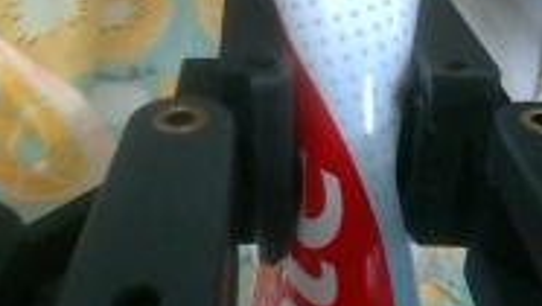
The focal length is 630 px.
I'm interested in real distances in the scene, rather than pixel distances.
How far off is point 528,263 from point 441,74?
26mm

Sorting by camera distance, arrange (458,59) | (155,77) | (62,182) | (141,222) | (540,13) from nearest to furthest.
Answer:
(141,222), (458,59), (62,182), (155,77), (540,13)

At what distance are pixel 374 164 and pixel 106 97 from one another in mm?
180

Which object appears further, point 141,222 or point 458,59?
point 458,59

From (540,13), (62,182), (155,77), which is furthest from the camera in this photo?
(540,13)

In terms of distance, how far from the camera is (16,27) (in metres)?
0.246

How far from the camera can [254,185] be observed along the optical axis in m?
0.091

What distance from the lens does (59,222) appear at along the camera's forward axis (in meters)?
0.075

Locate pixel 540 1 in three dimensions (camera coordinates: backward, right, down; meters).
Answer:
(-0.334, 0.147, -0.082)

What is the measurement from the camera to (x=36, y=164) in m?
0.202

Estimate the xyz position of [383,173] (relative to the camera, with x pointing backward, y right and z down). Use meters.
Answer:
(-0.093, 0.016, 0.003)

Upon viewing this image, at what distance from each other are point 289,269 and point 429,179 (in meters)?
0.025

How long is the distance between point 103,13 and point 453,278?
17.8cm

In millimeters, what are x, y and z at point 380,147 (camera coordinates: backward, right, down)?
(-92, 16, -1)

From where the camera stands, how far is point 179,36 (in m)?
0.267

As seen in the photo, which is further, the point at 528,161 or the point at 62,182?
the point at 62,182

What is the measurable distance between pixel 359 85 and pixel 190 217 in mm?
37

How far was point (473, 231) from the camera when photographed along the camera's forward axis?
0.290 feet

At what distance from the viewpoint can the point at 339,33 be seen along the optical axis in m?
0.089

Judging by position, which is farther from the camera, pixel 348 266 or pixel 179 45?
pixel 179 45

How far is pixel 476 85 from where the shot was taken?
0.084 meters

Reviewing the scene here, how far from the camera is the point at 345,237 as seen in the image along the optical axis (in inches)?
3.65
